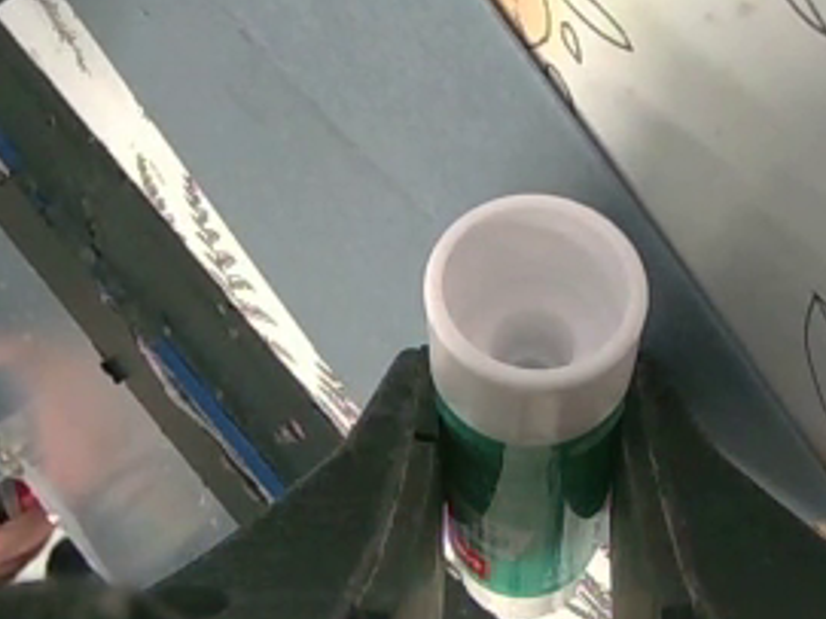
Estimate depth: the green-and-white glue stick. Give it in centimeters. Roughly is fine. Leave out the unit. 11
